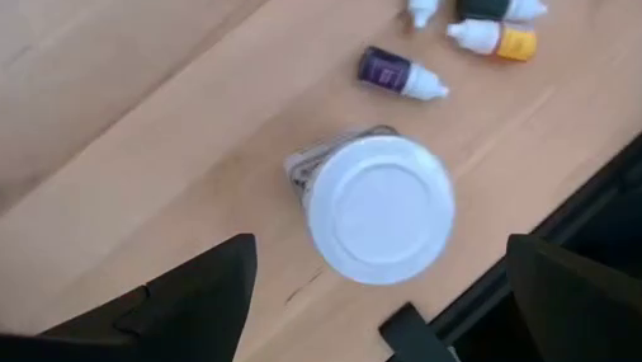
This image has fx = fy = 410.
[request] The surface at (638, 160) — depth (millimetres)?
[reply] Somewhere near 250 mm.
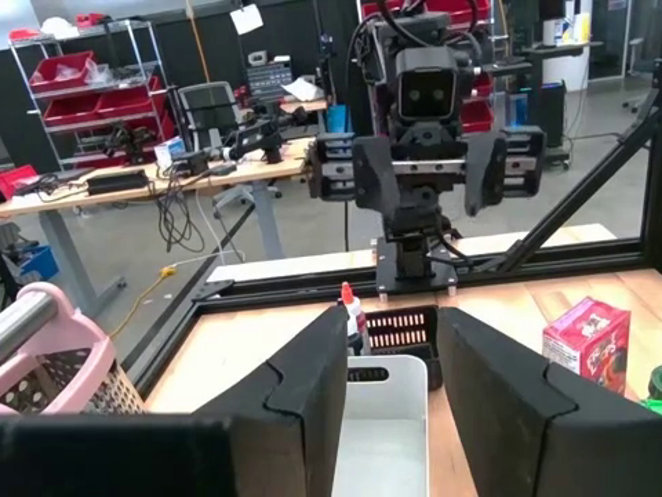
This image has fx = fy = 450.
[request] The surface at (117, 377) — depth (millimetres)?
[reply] Somewhere near 353 mm.
